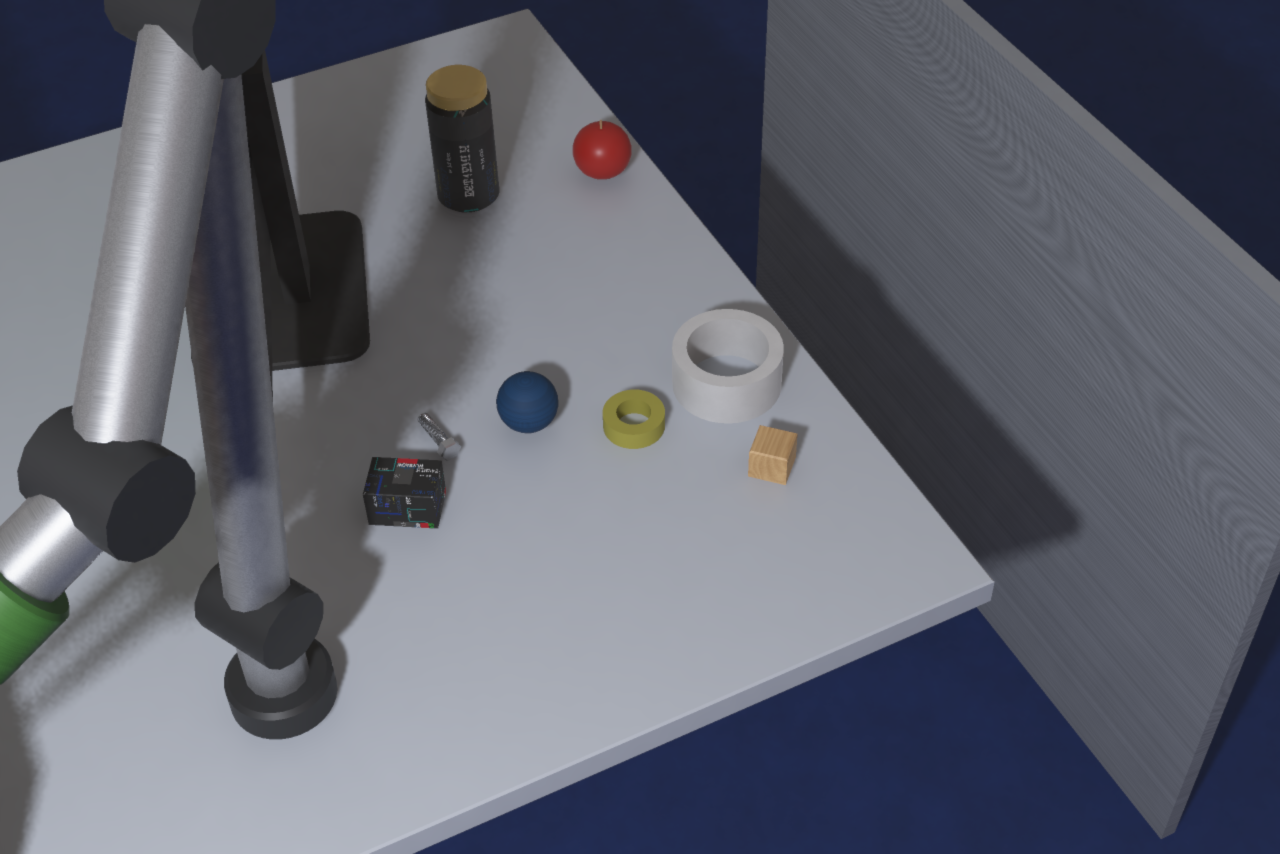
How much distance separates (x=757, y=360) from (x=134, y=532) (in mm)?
806

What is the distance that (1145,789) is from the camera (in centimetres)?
205.9

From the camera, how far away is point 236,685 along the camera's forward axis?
137.4 cm

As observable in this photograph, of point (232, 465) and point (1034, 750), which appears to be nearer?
point (232, 465)

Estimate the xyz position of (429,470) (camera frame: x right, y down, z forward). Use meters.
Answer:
(-0.183, 0.038, 1.516)

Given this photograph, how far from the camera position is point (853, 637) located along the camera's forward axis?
143.9 cm

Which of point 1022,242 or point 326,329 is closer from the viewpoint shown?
point 326,329

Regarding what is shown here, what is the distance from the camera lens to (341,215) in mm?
1803

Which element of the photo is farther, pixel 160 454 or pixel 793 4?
pixel 793 4

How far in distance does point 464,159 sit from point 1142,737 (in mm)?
1021

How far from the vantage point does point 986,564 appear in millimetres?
2236

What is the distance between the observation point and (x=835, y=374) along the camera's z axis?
96.89 inches

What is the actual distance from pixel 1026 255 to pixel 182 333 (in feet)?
2.93

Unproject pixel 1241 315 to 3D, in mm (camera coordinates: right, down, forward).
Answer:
(550, -102, 1595)

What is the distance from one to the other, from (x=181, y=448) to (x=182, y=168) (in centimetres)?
66.6

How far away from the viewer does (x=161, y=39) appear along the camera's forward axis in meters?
0.97

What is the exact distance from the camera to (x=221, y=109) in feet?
3.35

